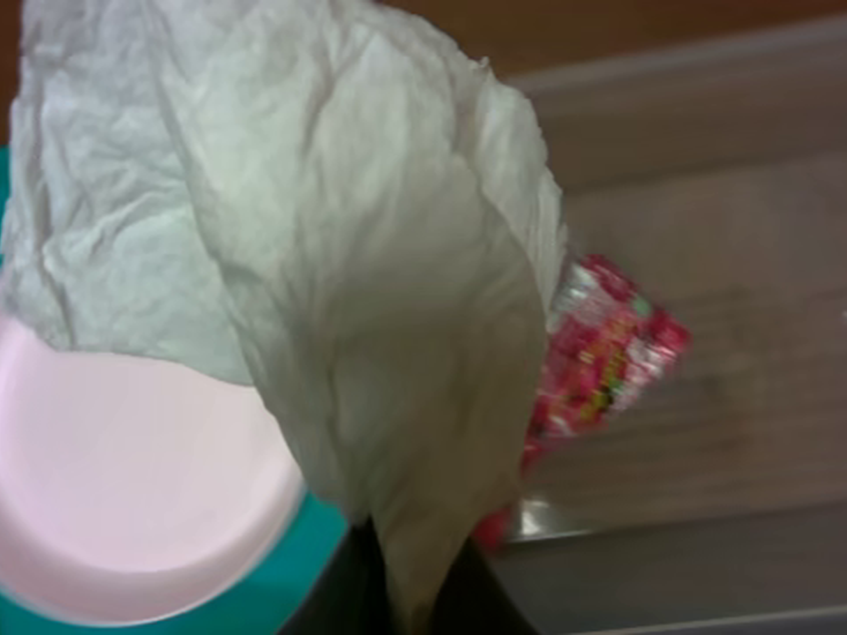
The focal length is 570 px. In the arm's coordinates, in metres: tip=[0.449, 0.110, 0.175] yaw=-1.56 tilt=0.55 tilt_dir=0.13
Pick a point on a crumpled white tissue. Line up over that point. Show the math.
Crumpled white tissue: pixel (288, 265)
Where the gripper would land: (435, 433)
Offset right in the picture ≈ -0.020 m
Offset up in the picture ≈ 0.043 m
Picture right, in the arm's axes = (cos(yaw), sin(yaw)) = (cos(-1.56), sin(-1.56)) = (0.011, -1.000)
Picture up, in the arm's axes = (-sin(yaw), cos(yaw)) = (1.000, 0.011)
Move = offset right × picture right + offset up × picture up = -0.020 × (0.011, -1.000) + 0.043 × (1.000, 0.011) = (0.043, 0.020) m
Goal = tip + move = (0.449, 0.110) + (0.043, 0.020) = (0.492, 0.130) m
Distance to move = √(0.043² + 0.020²) = 0.047 m
Lined up before the move (within 0.02 m)? 0.047 ≥ 0.02, so no
